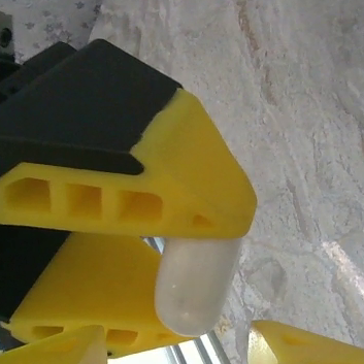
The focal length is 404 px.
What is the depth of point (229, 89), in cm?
34.3
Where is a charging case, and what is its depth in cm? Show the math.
Location: (195, 286)
Endpoints: (157, 276), (229, 290)
Span in pixels = √((229 − 157)² + (290 − 276)²) = 73 px
Actual span ≈ 2.0 cm
Distance from the camera = focal length × actual span / span in pixels = 404 × 2.0 / 73 = 11.1 cm
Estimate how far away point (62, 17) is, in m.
0.654
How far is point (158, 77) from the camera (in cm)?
11.1
